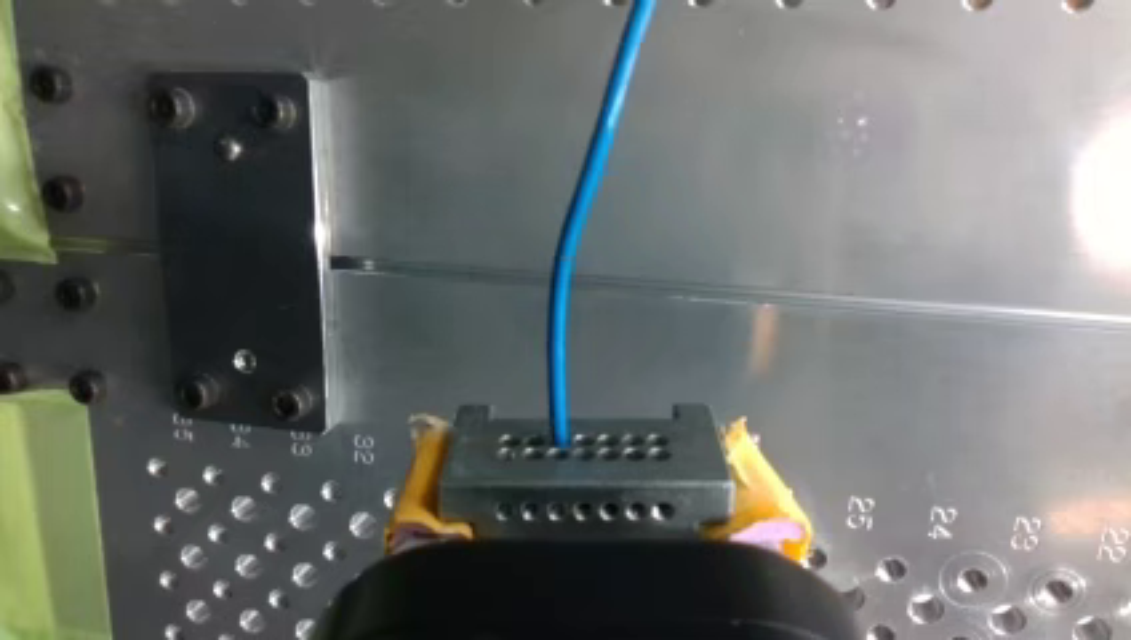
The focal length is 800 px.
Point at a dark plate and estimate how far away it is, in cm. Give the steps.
Position in the image: (241, 246)
Edges: (226, 73), (251, 422)
Apparent size = sqrt((251 - 226)^2 + (422 - 73)^2) = 350 px
Physical size ≈ 9.7 cm
Distance = focal length * physical size / apparent size = 800 * 9.7 / 350 = 22.2 cm
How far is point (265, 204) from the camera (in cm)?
22.0
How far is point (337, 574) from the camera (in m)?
0.251
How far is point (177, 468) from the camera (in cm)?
25.4
